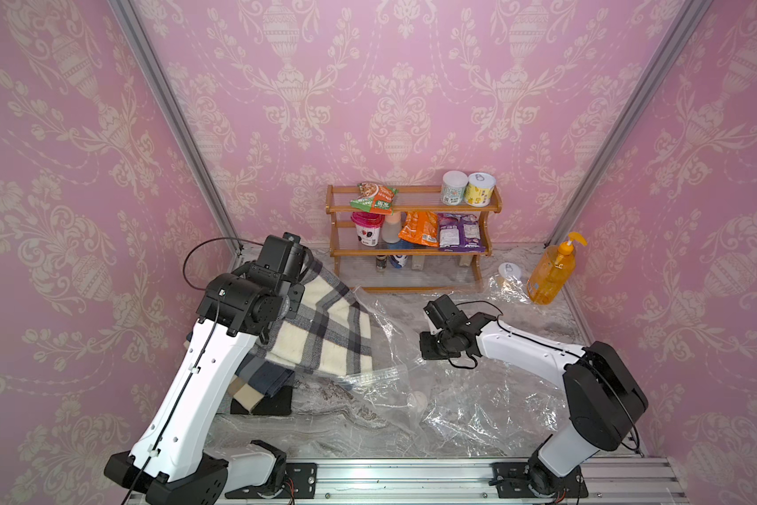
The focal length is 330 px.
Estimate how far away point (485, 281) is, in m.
1.068
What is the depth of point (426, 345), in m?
0.803
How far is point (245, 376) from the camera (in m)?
0.827
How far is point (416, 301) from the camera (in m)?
1.068
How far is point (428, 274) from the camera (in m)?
1.147
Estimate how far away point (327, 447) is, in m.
0.805
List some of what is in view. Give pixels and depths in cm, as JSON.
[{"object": "wooden three-tier shelf", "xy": [380, 221], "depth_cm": 94.2}, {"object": "pink lid yogurt cup", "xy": [368, 225], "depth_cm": 95.0}, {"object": "purple snack bag", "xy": [459, 232], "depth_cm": 101.3}, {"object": "small white bottle on shelf", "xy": [391, 224], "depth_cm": 97.8}, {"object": "orange snack bag", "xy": [419, 227], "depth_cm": 102.2}]
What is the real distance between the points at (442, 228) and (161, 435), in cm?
86.4
